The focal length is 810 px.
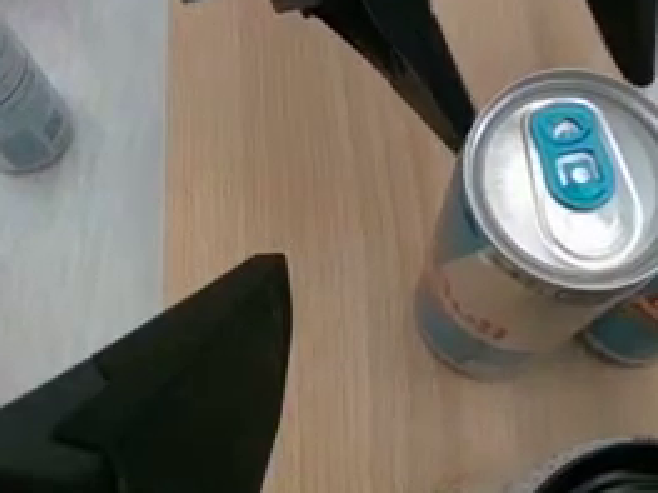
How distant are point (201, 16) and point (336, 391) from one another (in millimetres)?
160

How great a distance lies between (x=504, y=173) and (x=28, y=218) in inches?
13.94

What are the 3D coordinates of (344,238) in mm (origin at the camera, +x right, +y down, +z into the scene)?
(6, -3, 306)

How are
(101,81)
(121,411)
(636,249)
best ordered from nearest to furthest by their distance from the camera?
(121,411), (636,249), (101,81)

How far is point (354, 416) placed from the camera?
287 millimetres

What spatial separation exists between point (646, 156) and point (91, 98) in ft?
1.25

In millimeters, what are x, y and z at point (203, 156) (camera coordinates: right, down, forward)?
(-46, -35, 316)

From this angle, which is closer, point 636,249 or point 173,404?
point 173,404

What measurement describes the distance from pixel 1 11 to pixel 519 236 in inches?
17.11

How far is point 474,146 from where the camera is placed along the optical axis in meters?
0.17

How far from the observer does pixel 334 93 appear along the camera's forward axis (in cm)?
32.3

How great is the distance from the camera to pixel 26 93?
0.42 metres

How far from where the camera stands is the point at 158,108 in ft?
1.58

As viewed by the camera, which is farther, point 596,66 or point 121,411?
point 596,66

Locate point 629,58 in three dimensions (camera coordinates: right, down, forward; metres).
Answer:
(0.098, -0.061, 0.252)

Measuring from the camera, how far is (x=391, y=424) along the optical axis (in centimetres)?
28.6

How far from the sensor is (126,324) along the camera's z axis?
1.466 feet

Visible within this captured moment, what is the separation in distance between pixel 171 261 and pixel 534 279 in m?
0.17

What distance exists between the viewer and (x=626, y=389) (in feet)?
0.94

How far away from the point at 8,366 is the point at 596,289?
0.36 metres

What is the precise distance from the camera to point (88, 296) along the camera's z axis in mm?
452

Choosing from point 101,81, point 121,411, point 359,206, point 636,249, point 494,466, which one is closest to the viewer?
point 121,411

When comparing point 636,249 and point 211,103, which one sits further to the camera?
point 211,103
